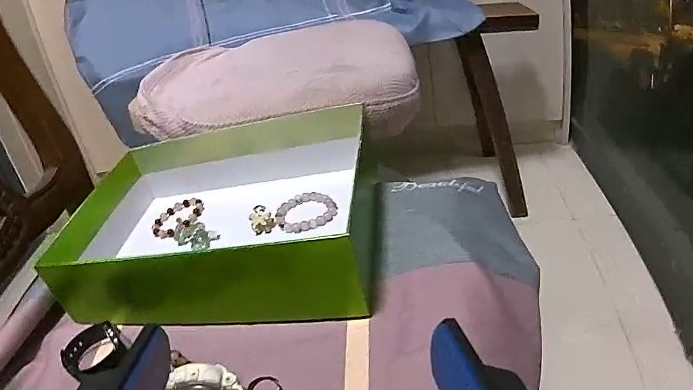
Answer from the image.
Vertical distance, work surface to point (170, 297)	3.1 cm
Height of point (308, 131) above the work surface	4.9 cm
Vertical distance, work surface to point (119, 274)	5.7 cm
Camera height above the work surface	23.8 cm
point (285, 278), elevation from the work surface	4.3 cm
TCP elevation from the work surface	13.6 cm
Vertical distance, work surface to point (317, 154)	2.4 cm
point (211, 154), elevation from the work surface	4.2 cm
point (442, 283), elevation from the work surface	0.0 cm
